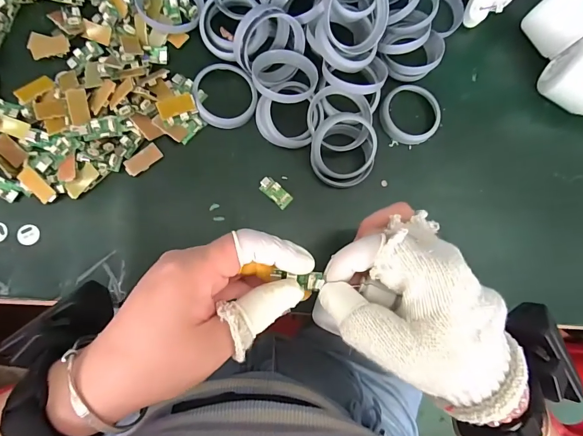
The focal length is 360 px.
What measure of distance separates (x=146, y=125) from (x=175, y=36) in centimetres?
9.3

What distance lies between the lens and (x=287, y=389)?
0.358 metres

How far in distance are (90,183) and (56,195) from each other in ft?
0.098

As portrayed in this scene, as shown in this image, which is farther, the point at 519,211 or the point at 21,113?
the point at 519,211

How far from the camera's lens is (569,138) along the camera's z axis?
37.3 cm

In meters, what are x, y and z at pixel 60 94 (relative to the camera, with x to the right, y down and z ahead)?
(-0.201, -0.107, 0.315)

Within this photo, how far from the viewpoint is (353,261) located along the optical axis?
221mm

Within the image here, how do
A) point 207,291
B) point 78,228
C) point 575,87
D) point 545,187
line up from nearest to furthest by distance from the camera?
point 207,291, point 78,228, point 575,87, point 545,187

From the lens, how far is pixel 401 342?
0.200 meters

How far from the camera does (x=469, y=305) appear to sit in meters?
0.203

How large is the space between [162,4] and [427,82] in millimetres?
272

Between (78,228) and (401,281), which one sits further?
(78,228)

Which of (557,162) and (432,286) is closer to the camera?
(432,286)

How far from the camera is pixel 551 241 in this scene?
38.5cm

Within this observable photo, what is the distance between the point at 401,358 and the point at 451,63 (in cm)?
32.6

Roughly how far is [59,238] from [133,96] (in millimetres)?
138

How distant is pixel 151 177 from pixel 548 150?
397 millimetres

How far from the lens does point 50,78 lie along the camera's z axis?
330 millimetres

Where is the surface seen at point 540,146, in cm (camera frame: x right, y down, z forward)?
(26.1, -7.5, 38.1)

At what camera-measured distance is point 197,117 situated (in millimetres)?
332

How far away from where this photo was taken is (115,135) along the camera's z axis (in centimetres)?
31.0

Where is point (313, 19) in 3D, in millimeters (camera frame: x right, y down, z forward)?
(20, -176, 322)

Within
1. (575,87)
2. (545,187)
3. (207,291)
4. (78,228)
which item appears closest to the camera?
(207,291)
